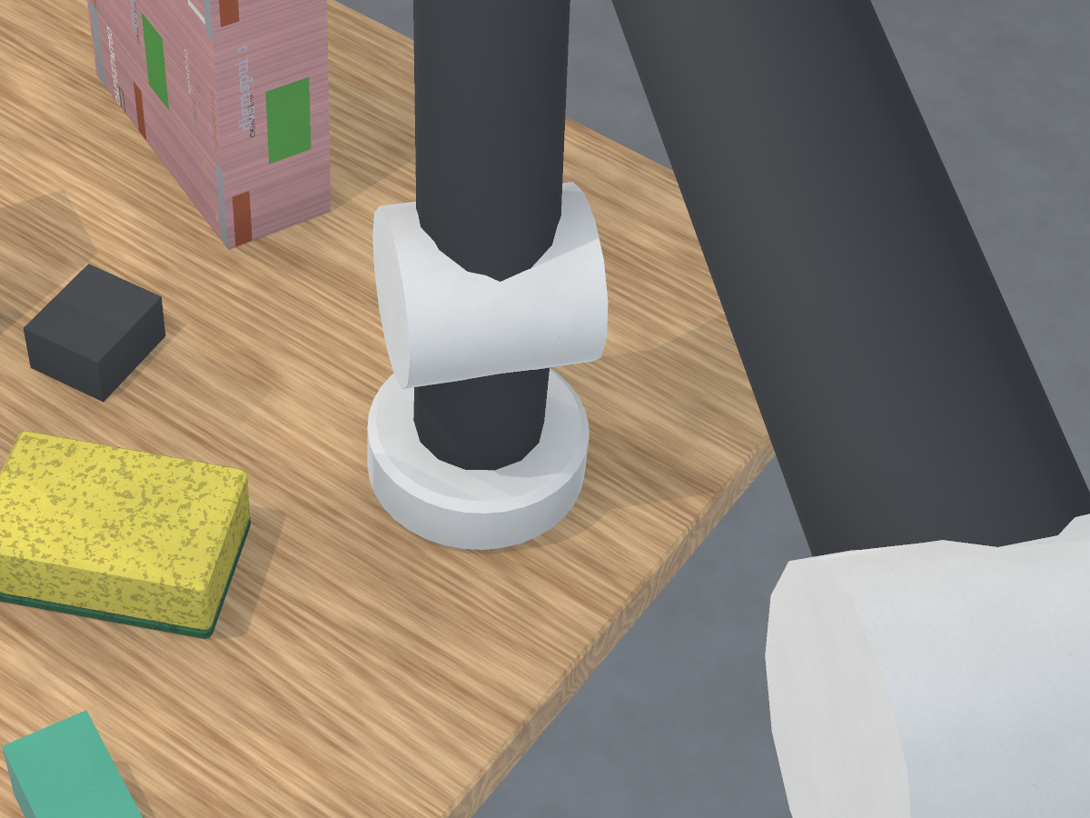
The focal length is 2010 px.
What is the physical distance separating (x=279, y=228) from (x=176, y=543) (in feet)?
0.801

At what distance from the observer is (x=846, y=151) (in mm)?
458

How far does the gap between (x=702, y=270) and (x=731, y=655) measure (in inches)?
30.20

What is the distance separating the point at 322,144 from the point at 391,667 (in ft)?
0.976

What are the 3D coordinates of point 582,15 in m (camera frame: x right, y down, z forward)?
(0.044, -0.463, 2.365)

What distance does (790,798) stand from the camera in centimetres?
44.5

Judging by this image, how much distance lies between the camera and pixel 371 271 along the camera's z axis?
1051 mm

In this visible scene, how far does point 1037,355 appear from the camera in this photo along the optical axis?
2043 mm

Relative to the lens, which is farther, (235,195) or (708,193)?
(235,195)

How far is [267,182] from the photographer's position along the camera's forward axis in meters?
1.036

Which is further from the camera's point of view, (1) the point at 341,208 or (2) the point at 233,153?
(1) the point at 341,208

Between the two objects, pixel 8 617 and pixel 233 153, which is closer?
pixel 8 617

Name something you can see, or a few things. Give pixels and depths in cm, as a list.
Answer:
- block [94,332]: 97.0 cm

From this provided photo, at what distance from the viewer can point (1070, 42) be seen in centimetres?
239.4

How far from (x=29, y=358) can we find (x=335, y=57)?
0.938 feet

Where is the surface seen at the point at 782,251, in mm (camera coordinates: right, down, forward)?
(54, -36, 454)

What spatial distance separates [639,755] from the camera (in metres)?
1.698

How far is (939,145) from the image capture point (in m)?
2.251
